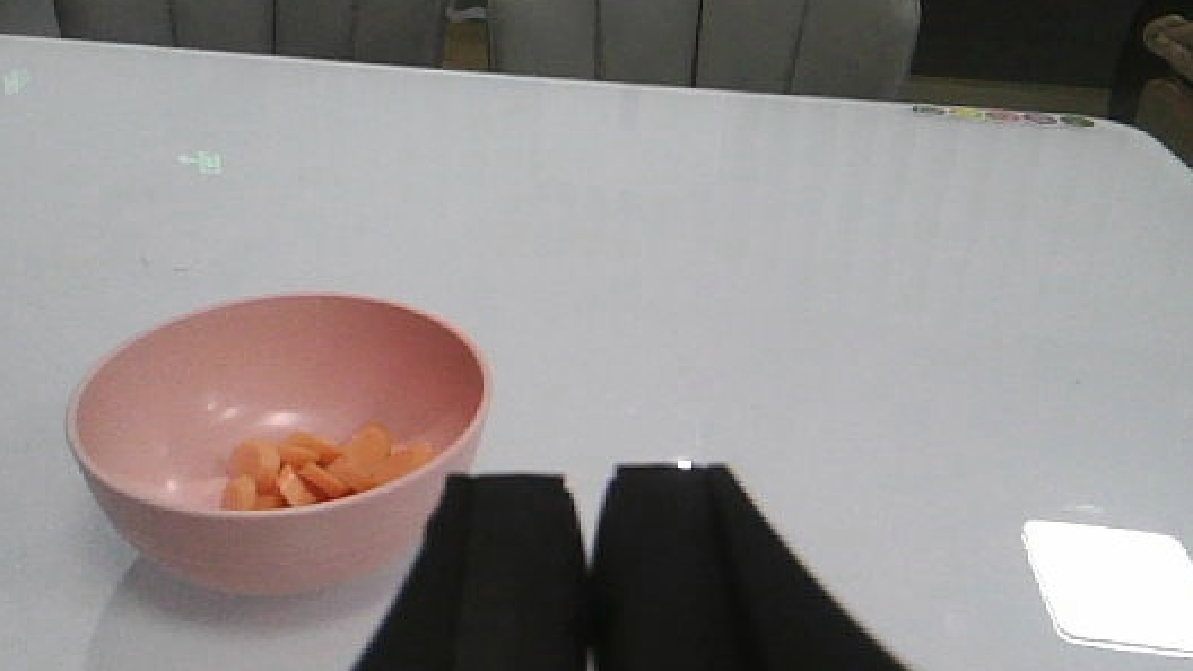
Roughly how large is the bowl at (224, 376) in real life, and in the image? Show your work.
Actual size: about 12.3 cm
Edges: (71, 443), (477, 443)
Apparent size = 477 - 71 = 406 px
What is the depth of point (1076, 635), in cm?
36.3
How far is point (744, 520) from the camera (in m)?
0.100
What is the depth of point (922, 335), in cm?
54.2
